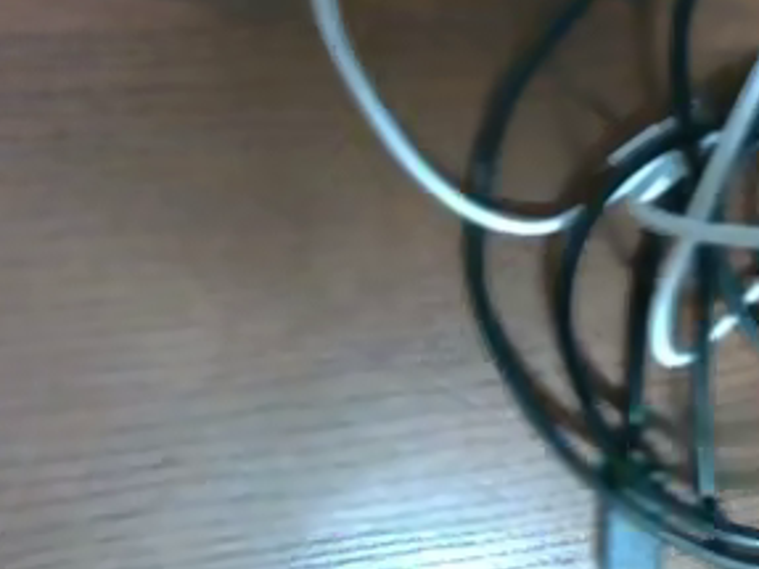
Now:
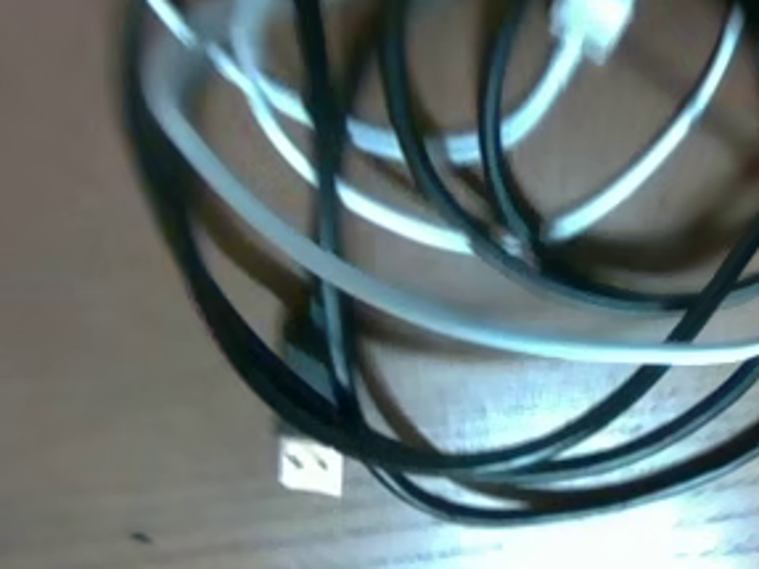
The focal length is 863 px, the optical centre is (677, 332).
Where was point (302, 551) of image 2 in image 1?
out of view
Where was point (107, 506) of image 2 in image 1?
out of view
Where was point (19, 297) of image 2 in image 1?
out of view
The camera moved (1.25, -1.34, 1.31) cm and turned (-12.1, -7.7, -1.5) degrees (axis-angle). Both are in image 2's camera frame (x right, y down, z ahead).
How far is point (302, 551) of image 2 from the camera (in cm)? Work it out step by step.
In image 1: out of view, so can't triangulate
Estimated depth: about 19.6 cm
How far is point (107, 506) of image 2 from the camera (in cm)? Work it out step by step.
In image 1: out of view, so can't triangulate
Estimated depth: about 18.5 cm
